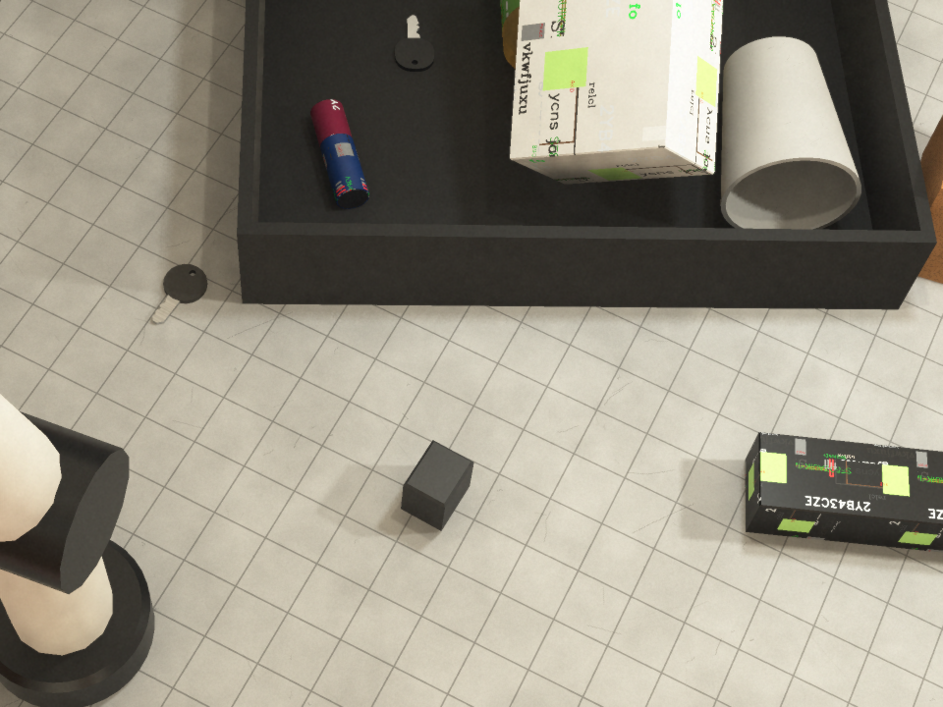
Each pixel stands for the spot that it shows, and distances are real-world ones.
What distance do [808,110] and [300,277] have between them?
0.318 m

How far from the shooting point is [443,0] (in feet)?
3.688

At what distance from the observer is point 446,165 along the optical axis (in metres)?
1.058

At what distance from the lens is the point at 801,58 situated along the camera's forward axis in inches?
40.52

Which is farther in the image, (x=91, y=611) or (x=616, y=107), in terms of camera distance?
(x=616, y=107)

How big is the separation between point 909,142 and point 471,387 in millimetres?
300

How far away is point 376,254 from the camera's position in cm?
95.9

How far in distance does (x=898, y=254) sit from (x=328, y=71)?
0.379 meters

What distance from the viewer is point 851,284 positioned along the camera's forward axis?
1006 millimetres

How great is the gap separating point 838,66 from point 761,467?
0.329 meters

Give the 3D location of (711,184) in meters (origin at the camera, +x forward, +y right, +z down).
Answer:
(1.066, 0.152, -0.107)

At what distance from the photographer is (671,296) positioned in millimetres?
1010

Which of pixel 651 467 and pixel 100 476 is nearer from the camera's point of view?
pixel 100 476

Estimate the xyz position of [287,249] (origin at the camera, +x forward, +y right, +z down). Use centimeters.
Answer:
(95.1, -10.4, -5.9)

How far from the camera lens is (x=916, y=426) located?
994 millimetres

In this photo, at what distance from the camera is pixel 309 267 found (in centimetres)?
96.8

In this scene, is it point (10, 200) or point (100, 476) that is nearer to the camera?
point (100, 476)
